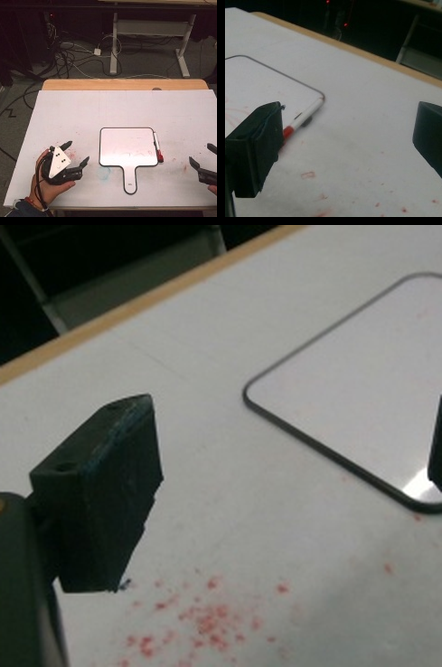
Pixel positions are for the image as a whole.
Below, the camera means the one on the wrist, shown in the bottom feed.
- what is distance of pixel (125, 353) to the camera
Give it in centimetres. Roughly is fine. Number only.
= 37
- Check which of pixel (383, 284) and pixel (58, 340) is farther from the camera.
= pixel (58, 340)
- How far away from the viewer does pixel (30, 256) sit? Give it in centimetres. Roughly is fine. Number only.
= 147
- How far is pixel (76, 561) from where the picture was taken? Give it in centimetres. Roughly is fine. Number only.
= 8
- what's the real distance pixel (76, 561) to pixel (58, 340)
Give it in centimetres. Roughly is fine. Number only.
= 46
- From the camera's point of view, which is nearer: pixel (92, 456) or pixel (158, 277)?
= pixel (92, 456)
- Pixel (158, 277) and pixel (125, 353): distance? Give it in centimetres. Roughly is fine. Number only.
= 147
